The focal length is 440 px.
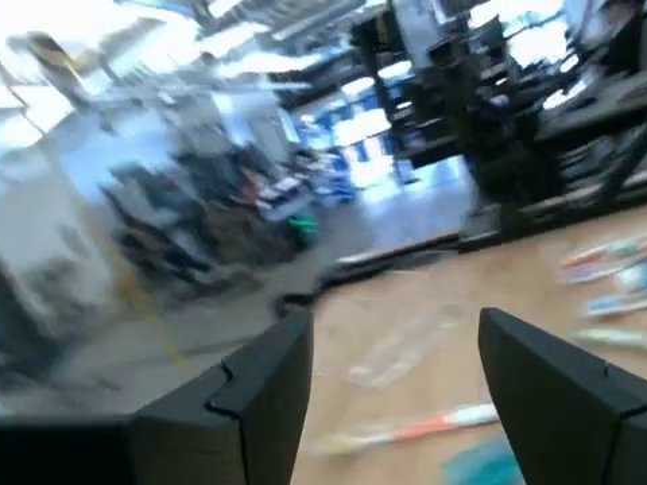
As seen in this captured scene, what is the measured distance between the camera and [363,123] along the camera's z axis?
5.03m

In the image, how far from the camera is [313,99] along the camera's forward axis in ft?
16.44

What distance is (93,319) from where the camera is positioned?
437.3 centimetres

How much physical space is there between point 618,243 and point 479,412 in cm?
33.1

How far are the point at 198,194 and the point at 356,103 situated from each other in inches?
80.73

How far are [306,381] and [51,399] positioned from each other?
4186mm

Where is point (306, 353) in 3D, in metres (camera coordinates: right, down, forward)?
(-0.003, 0.024, 0.094)

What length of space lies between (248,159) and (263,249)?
1019 mm

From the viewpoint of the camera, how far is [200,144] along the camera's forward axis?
187.62 inches

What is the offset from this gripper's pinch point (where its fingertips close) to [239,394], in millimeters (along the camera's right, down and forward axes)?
(-30, 2, -43)

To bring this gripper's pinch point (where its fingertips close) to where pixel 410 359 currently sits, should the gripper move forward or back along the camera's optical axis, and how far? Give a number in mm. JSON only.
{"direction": "forward", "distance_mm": 380}

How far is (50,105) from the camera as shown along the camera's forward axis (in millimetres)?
4220

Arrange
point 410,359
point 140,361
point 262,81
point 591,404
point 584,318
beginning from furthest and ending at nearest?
point 262,81, point 140,361, point 410,359, point 584,318, point 591,404

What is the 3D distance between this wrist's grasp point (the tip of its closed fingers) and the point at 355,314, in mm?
578

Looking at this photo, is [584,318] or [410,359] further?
[410,359]

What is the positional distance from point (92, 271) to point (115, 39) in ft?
7.54

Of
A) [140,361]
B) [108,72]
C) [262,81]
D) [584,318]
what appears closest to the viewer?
[584,318]

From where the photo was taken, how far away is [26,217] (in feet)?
13.40

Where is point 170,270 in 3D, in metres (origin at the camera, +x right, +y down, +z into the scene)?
(-1.607, 0.293, 4.724)

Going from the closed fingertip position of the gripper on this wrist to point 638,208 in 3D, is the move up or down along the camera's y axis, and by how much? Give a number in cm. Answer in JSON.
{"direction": "up", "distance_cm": 7.1}

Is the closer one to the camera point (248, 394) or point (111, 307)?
point (248, 394)

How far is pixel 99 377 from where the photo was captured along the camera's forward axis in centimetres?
382.9

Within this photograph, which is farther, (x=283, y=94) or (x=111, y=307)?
(x=283, y=94)

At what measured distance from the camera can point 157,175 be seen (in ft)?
15.24

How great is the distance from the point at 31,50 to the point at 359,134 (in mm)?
3246

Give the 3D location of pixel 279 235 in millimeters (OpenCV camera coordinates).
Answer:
(-489, -84, 5034)

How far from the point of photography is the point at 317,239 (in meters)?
5.07
